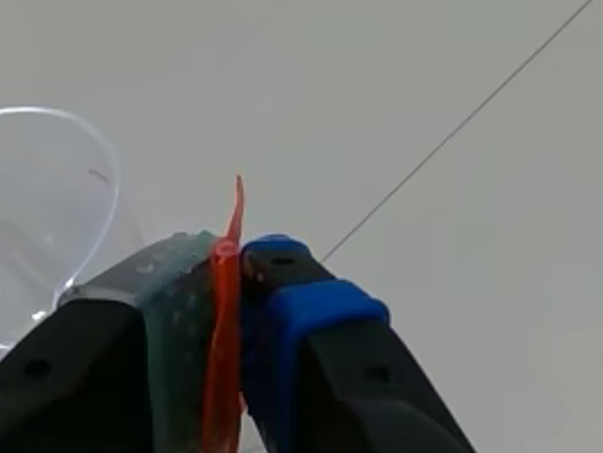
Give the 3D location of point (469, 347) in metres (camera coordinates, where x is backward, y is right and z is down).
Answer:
(-0.304, 0.058, 0.041)

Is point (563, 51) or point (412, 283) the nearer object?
point (412, 283)

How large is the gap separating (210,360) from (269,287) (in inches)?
0.64

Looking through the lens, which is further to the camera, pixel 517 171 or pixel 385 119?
pixel 385 119

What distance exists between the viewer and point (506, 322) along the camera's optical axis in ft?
1.006

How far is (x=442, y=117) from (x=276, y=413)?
0.272 m

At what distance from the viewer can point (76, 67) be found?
423mm

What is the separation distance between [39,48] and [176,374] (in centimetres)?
35.5

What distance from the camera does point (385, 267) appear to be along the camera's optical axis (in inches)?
12.93

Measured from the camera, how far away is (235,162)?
0.371 meters

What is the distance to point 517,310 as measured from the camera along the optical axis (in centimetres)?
30.8

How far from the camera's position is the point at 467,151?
352 mm

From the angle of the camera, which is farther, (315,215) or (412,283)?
(315,215)

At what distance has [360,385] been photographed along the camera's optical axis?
0.090 meters

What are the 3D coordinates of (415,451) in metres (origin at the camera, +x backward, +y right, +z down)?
(-0.076, 0.010, 0.019)

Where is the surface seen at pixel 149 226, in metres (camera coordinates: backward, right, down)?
(-0.360, -0.061, 0.000)

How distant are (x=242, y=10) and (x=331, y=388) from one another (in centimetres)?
35.7

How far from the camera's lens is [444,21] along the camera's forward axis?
395 millimetres

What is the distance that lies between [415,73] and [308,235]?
0.091 metres

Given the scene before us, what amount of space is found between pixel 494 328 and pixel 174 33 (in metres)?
0.215

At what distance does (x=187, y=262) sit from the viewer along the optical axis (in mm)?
118
